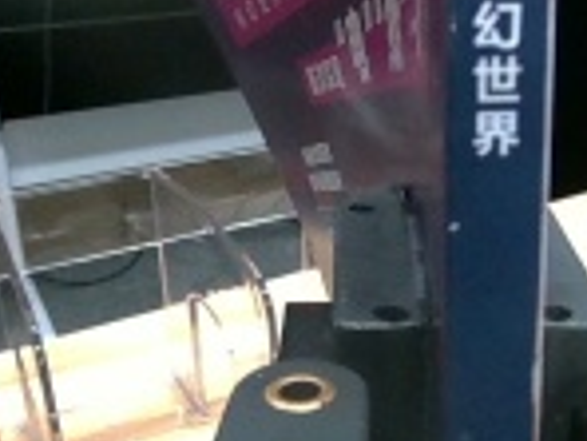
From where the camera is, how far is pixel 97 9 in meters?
1.93

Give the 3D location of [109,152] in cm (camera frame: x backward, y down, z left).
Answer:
(-194.2, -15.0, 40.5)

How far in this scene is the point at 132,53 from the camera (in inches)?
78.58

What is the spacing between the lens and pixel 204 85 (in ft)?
6.82

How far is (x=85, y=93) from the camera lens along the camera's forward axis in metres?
1.99

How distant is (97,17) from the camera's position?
193.5cm

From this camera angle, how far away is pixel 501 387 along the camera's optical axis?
64mm

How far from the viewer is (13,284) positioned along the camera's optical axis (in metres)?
0.38

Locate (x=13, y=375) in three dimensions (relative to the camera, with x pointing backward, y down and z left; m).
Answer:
(-0.488, 0.086, 0.154)

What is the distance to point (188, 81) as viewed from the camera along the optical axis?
206.3 centimetres

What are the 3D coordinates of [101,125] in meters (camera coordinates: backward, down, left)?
(-1.930, -0.210, 0.420)

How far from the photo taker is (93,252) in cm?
42.2
